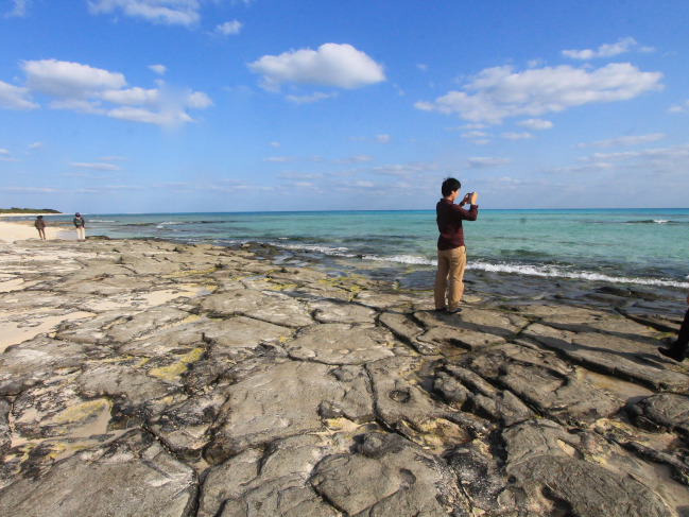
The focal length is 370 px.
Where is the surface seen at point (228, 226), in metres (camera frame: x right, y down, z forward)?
(-12.63, -3.44, 39.27)

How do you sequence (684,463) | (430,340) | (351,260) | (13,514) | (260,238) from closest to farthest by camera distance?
1. (13,514)
2. (684,463)
3. (430,340)
4. (351,260)
5. (260,238)

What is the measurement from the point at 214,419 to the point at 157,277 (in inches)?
226

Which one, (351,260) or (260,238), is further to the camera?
(260,238)

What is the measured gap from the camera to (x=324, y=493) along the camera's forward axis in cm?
178

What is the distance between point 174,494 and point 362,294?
4.70m

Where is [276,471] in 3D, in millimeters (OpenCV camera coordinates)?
(-361, 1125, 1915)

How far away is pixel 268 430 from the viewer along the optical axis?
227cm

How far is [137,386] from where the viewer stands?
2.75 metres

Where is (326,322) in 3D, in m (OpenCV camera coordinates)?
(-0.23, 0.79, 4.56)

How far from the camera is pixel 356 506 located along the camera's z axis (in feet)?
5.60

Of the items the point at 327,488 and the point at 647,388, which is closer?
the point at 327,488

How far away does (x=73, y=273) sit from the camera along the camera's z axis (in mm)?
7155

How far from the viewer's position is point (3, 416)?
2.30 metres

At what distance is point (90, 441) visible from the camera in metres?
2.12

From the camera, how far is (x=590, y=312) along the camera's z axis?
535 cm

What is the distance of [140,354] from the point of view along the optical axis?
336 cm

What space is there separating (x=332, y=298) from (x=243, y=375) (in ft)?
9.70

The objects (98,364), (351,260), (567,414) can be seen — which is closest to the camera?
(567,414)

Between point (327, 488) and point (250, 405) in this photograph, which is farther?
point (250, 405)

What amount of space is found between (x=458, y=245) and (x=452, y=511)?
340 cm

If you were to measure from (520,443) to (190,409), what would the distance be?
2134 mm

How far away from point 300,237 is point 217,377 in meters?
20.4
